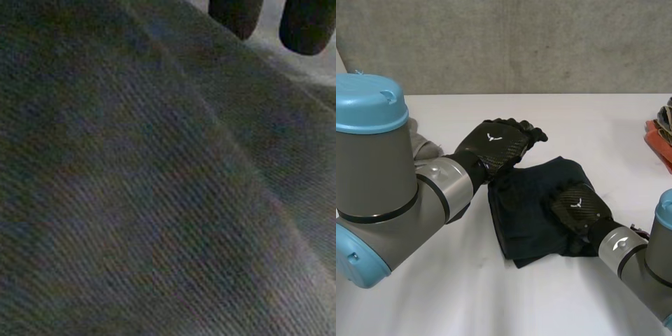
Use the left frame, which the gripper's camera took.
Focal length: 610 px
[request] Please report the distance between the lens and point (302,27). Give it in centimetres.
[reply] 14.4 cm
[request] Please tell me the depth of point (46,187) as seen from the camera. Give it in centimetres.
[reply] 7.8 cm
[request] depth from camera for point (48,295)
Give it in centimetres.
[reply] 7.4 cm
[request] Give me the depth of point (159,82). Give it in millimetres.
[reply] 91 mm
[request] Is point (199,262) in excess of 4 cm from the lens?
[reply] Yes
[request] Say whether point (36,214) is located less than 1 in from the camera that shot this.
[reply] No
